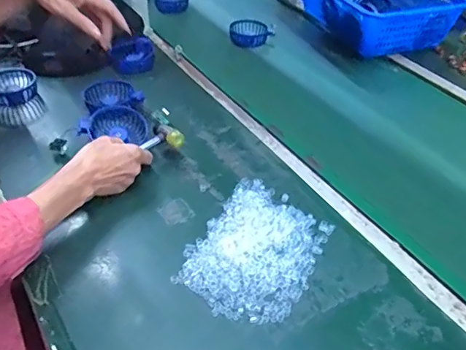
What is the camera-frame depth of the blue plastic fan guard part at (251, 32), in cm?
108.6
